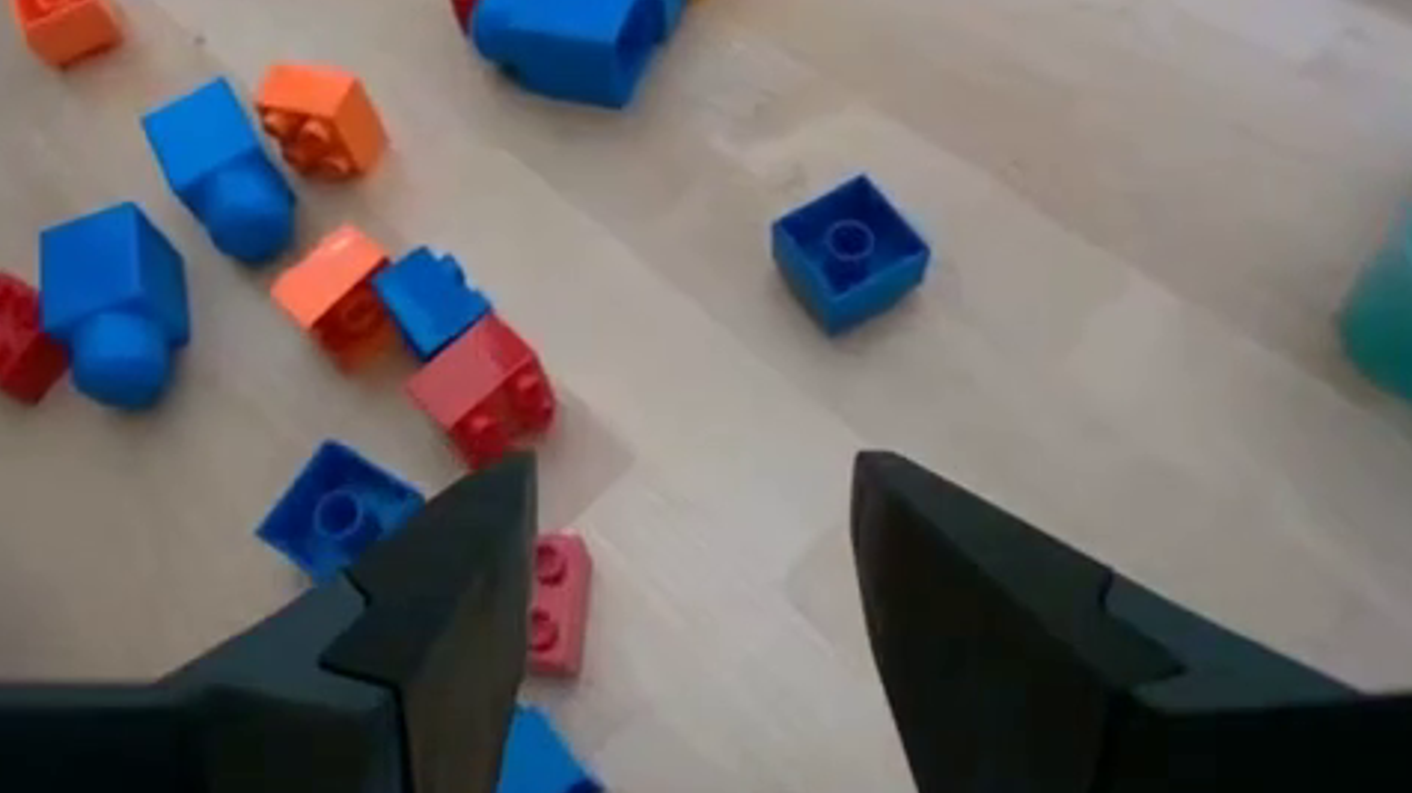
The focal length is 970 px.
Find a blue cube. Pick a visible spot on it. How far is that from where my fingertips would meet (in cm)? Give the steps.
Where the fingertips would meet: pixel (695, 483), depth ≈ 10.9 cm
Blue cube: pixel (845, 242), depth ≈ 27.5 cm
Forward = object depth - fingertip depth = 27.5 - 10.9 = 16.6 cm
Right of the fingertips ≈ 5.9 cm
Down from the fingertips ≈ -4.1 cm
Distance = √(forward² + right² + down²) = √(16.6² + 5.9² + (-4.1)²) = 18.1 cm
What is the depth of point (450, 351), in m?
0.259
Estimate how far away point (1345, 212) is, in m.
0.276
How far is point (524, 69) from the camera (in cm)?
33.5
